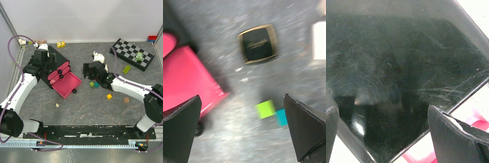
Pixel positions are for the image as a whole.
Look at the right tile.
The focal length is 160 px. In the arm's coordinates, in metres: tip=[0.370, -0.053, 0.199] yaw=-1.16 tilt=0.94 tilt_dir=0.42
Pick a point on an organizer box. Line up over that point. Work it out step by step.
Organizer box: pixel (384, 67)
Going straight down, the gripper lands at: (382, 109)
Gap right in the image ≈ 0.002 m
Gap up in the image ≈ 0.040 m
Image right, in the arm's axes = (cos(yaw), sin(yaw)) = (cos(-1.16), sin(-1.16)) = (0.399, -0.917)
Image up, in the arm's axes = (-sin(yaw), cos(yaw)) = (0.917, 0.399)
Move = gap right * image right + gap up * image up = 0.002 * (0.399, -0.917) + 0.040 * (0.917, 0.399) = (0.037, 0.014) m
Target = tip + move = (0.370, -0.053) + (0.037, 0.014) = (0.407, -0.039) m
Distance to move = sqrt(0.037^2 + 0.014^2) = 0.040 m
Lined up to begin with (within 0.02 m)? 0.040 >= 0.02, so no
